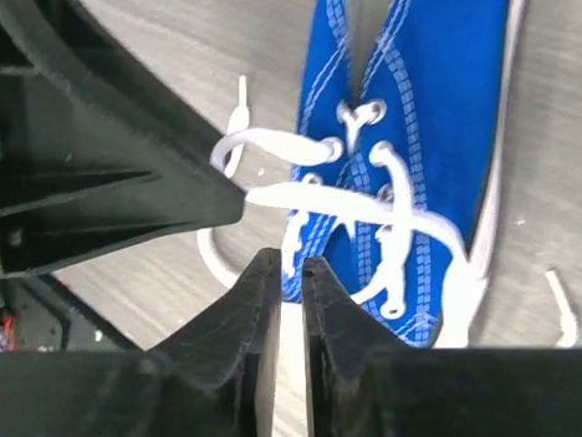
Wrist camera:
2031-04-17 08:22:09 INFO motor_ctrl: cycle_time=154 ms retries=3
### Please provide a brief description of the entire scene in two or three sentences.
A blue fabric shoe with pale stitching lies on a light, speckled surface, and a white lace is threaded loosely through its holes. A dark, tapered gripper part extends in from the left near a loop of the lace, and further dark gripper parts appear along the bottom edge.

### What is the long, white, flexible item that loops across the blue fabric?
A shoelace

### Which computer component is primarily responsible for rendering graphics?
The graphics processing unit (GPU)

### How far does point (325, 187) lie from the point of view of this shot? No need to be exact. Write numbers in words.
Twenty centimetres

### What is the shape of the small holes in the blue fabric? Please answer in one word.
Round

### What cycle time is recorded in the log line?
The recorded cycle time is 154 ms.

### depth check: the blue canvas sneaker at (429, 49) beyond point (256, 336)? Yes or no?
Yes

